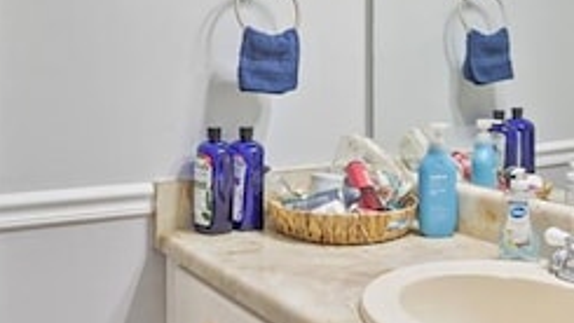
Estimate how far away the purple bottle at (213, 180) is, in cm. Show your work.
Opposite edges: (211, 126), (211, 233)
True span: about 22.7 cm
Span in the image = 233 - 126 = 107 px
Focal length: about 810 px
Depth = focal length * true span / span in the image = 810 * 22.7 / 107 = 171.8 cm
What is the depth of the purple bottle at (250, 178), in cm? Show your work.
Opposite edges: (247, 126), (248, 230)
True span: about 22.5 cm
Span in the image = sqrt((248 - 247)^2 + (230 - 126)^2) = 104 px
Depth = focal length * true span / span in the image = 810 * 22.5 / 104 = 175.2 cm
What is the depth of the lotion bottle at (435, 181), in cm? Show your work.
Opposite edges: (438, 124), (437, 238)
True span: about 24.5 cm
Span in the image = sqrt((438 - 437)^2 + (238 - 124)^2) = 114 px
Depth = focal length * true span / span in the image = 810 * 24.5 / 114 = 174.1 cm
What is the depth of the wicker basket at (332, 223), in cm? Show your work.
Opposite edges: (266, 222), (415, 225)
True span: about 30.8 cm
Span in the image = sqrt((415 - 266)^2 + (225 - 222)^2) = 149 px
Depth = focal length * true span / span in the image = 810 * 30.8 / 149 = 167.4 cm
